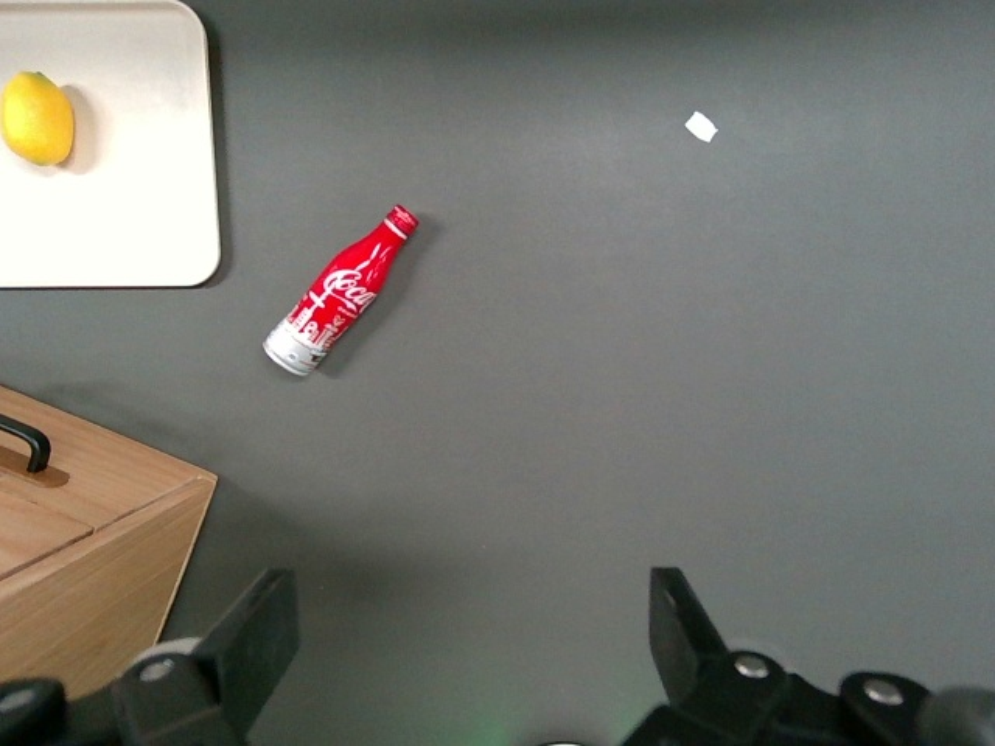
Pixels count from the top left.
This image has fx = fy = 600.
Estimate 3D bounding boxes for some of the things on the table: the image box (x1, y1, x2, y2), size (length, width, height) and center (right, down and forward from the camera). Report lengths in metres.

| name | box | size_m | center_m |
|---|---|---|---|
| red coca-cola bottle | [263, 205, 418, 376] | [0.182, 0.050, 0.053] | [-0.140, -0.078, 0.571] |

